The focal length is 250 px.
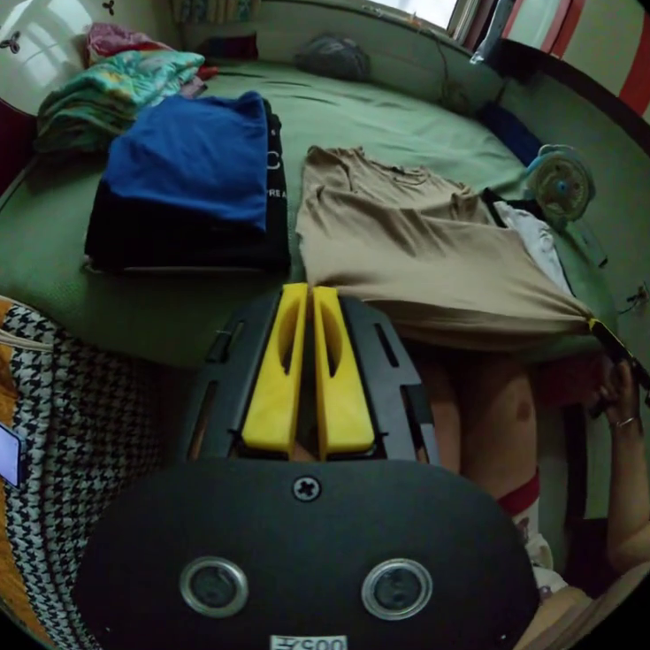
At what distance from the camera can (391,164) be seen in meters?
0.623

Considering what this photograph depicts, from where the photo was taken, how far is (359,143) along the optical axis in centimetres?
63.6

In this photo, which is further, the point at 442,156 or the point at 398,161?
the point at 442,156

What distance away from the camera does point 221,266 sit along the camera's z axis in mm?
365

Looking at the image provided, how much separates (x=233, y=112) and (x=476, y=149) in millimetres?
1200

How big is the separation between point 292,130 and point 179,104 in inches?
14.83

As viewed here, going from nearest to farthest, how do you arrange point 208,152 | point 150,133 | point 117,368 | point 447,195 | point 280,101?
point 150,133
point 208,152
point 117,368
point 447,195
point 280,101

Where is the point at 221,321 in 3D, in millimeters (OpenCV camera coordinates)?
(-166, -4, 379)

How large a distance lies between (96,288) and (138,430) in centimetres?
39.7

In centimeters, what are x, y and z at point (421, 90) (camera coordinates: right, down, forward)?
(72.2, -162.0, 119.0)

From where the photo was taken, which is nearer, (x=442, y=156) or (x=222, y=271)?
(x=222, y=271)

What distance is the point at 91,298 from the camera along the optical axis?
0.309 metres

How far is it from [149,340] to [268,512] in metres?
0.420

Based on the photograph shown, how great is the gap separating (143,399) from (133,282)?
0.366 meters

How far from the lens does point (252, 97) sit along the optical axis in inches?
14.41

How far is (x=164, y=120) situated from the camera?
276mm

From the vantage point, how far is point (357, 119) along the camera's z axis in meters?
0.739

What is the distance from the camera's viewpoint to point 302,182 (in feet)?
1.622

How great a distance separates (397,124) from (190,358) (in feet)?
3.795

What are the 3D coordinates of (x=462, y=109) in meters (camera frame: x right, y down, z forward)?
(1.047, -1.535, 1.227)

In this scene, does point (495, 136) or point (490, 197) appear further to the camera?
point (495, 136)

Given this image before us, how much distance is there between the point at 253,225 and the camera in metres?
0.355

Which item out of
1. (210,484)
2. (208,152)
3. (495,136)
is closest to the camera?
(210,484)
